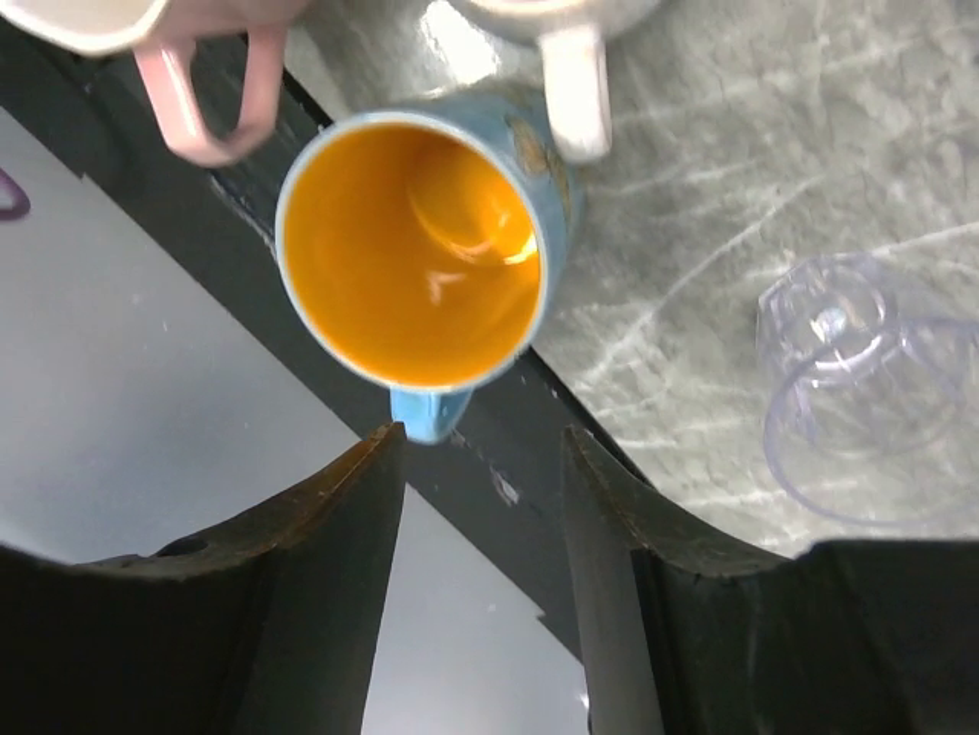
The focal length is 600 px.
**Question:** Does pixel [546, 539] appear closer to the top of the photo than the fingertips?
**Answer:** No.

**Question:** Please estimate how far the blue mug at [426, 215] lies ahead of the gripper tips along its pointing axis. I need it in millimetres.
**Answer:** 129mm more.

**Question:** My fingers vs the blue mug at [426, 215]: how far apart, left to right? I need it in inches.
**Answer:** 1.1in to the left to line up with the blue mug at [426, 215].

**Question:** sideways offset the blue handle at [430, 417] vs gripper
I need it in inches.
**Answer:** 0.8in to the left.

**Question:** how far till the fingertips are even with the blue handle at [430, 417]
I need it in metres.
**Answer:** Still 0.044m.

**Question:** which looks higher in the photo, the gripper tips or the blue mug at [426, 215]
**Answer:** The blue mug at [426, 215] is higher in the photo.

